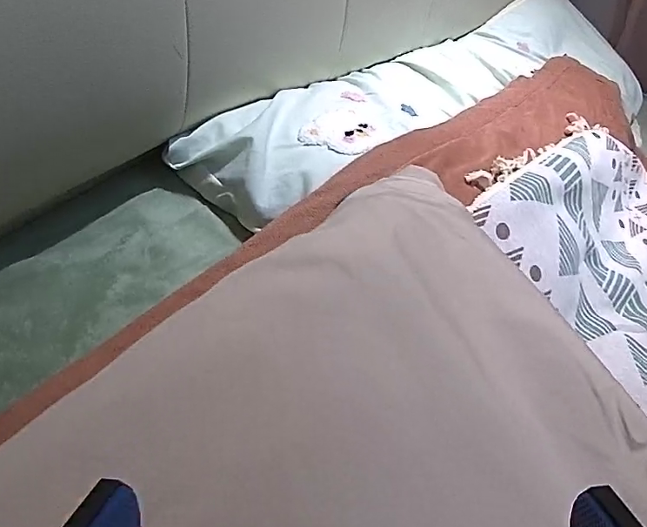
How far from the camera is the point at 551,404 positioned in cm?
23.1

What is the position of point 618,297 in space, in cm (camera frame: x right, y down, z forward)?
(31.5, 2.9, 51.1)

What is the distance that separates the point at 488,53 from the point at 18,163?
67.8cm

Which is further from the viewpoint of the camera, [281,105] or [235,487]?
[281,105]

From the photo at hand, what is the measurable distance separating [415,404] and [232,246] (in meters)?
0.262

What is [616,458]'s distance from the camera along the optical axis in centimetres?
21.7

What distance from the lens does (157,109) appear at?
40.1 centimetres

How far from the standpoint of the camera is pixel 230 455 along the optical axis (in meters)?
0.179

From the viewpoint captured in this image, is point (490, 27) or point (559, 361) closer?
point (559, 361)

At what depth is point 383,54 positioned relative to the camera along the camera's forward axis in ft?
2.071

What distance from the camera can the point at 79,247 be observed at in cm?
39.4

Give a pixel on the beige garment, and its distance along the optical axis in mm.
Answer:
(320, 443), 191 mm

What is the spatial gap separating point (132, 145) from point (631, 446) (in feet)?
1.322

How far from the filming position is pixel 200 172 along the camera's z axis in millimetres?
453

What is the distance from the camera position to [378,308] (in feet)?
0.791

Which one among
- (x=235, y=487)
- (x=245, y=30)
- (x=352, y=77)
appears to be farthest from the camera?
(x=352, y=77)

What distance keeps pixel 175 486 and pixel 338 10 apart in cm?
48.8

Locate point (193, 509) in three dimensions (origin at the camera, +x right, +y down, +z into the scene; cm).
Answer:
(-4.5, 8.1, 16.2)
